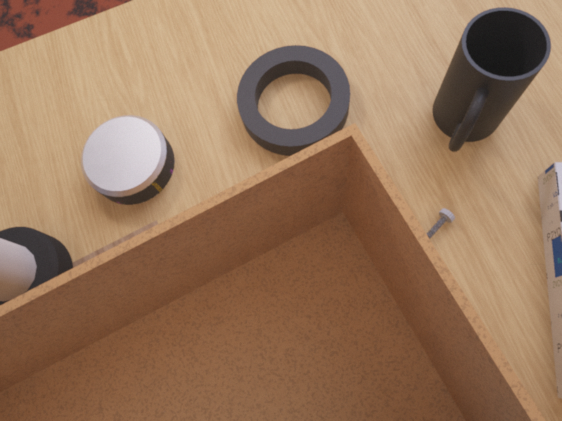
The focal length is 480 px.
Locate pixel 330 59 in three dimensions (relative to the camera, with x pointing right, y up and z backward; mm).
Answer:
(50, 151, -479)

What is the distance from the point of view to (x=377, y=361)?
16.26 inches

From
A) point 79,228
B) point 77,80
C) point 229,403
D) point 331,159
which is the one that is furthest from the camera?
point 77,80

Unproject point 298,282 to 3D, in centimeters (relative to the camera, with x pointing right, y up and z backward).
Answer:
(1.6, -6.6, -43.9)

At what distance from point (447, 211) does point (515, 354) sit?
0.438ft

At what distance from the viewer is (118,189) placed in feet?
1.47

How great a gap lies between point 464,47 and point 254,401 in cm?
33.8

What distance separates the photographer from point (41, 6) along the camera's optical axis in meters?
1.49

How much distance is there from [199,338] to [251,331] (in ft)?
0.16

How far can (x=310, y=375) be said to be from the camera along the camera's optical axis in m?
0.41

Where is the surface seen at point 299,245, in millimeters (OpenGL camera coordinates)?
(17, -33, -449)

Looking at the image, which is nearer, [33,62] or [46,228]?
[46,228]

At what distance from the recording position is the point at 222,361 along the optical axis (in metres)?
0.42

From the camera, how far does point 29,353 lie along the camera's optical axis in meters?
0.38

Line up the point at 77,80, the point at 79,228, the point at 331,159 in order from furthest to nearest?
1. the point at 77,80
2. the point at 79,228
3. the point at 331,159

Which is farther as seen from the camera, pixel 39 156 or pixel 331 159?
pixel 39 156

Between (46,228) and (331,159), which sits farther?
(46,228)

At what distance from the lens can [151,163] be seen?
1.483ft

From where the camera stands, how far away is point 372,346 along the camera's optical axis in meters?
0.42

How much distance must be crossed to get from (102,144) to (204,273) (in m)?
0.17

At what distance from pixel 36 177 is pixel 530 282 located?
0.49 meters

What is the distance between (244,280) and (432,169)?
0.21 metres

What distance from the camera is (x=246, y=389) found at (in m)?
0.42
